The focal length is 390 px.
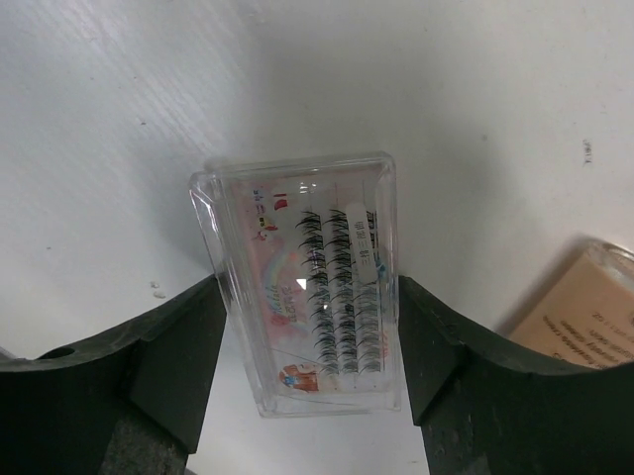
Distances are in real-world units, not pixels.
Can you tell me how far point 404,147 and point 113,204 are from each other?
0.10 metres

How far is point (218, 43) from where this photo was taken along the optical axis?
0.10 meters

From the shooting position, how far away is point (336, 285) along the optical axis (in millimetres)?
142

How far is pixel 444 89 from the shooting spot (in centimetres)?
11.0

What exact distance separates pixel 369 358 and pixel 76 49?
0.15 m

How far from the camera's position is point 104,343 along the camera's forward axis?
0.265 feet

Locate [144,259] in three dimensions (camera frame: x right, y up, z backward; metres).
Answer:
(-0.067, -0.009, -0.142)

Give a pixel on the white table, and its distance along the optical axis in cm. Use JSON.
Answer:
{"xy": [475, 89], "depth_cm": 11.0}

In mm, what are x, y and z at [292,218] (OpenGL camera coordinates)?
(-11, 6, -129)

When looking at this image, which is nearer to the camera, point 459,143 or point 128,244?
point 459,143

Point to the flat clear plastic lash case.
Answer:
(302, 282)

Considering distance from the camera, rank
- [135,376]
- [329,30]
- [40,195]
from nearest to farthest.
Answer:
[135,376] → [329,30] → [40,195]

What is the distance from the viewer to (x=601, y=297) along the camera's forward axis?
0.12 meters

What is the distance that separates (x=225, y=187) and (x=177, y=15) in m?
0.05

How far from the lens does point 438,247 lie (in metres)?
0.14

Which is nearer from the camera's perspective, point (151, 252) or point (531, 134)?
point (531, 134)

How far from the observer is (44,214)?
0.436 feet

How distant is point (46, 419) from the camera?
5.5 centimetres

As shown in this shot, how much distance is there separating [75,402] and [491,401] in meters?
0.07
